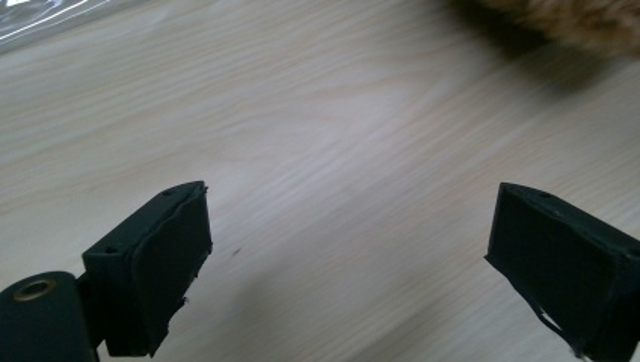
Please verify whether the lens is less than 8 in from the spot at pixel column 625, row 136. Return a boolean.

true

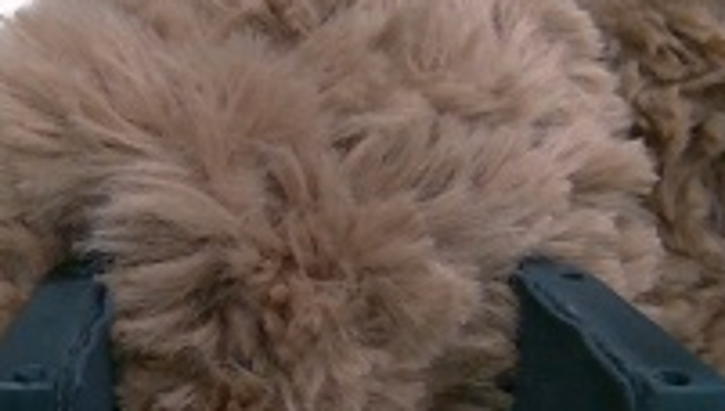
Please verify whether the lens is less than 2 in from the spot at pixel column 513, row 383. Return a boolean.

false

